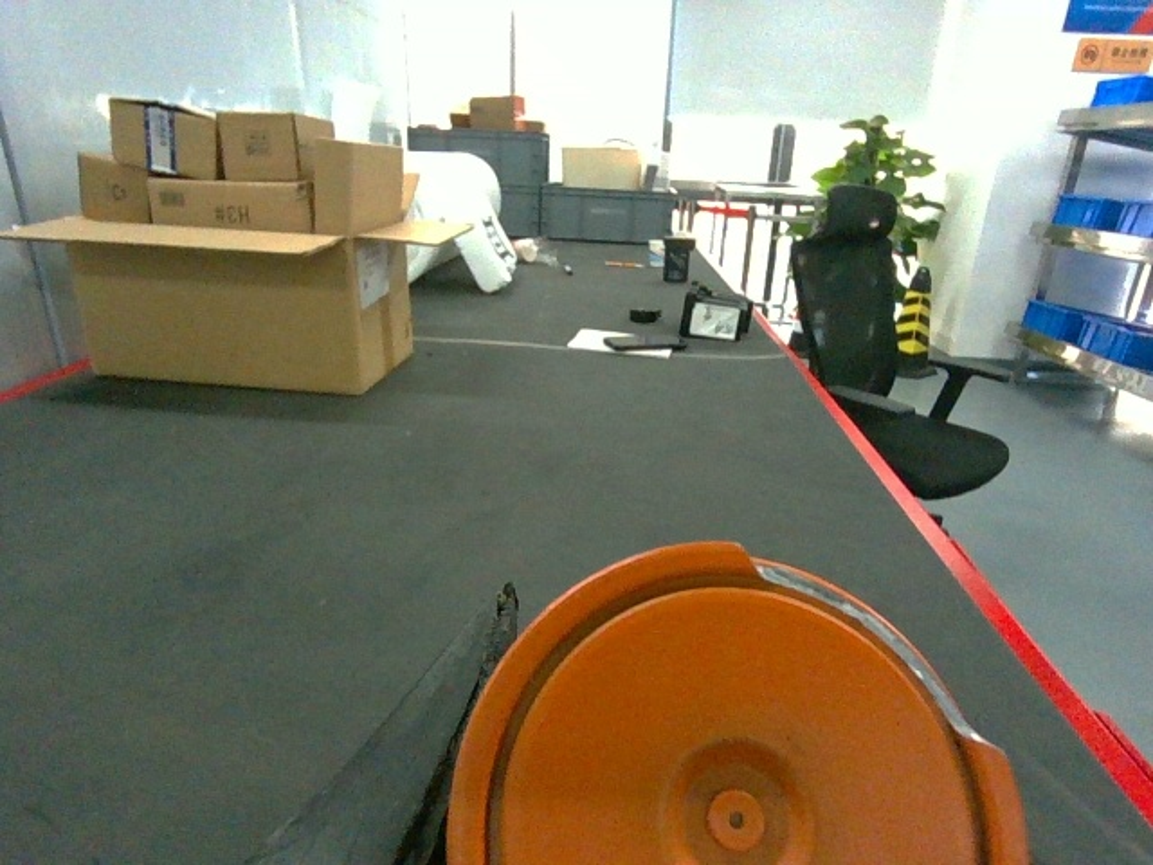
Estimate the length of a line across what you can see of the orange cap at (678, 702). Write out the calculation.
Actual size ≈ 4.6 cm
Opposite edges: (476, 702), (955, 702)
Size in pixels = 955 - 476 = 479 px
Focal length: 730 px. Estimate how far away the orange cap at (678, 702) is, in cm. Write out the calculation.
Distance = focal length × actual size / size in pixels = 730 × 4.6 / 479 = 7.0 cm
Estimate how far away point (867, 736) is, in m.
0.068
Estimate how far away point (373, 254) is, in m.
1.151
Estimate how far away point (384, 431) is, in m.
1.034
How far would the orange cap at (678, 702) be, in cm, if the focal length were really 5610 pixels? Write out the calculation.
Distance = focal length × actual size / size in pixels = 5610 × 4.6 / 479 = 53.9 cm
